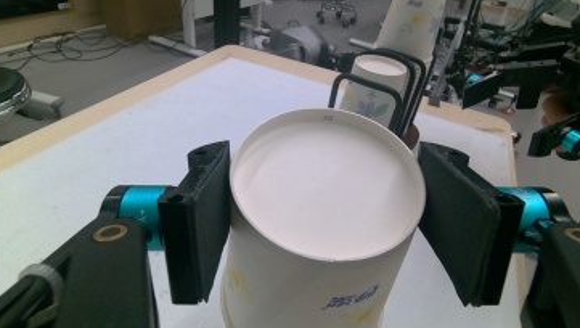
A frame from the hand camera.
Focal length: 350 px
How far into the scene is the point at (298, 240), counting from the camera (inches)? The camera is 3.1 in from the point at (298, 240).
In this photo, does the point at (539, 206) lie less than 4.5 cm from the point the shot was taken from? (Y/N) N
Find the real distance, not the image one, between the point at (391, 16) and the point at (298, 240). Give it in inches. Around 15.1 in.
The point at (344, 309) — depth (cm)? 8.6 cm from the camera.
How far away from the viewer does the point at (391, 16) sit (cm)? The depth is 39.5 cm.
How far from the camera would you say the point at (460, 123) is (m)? 0.585 m from the camera.
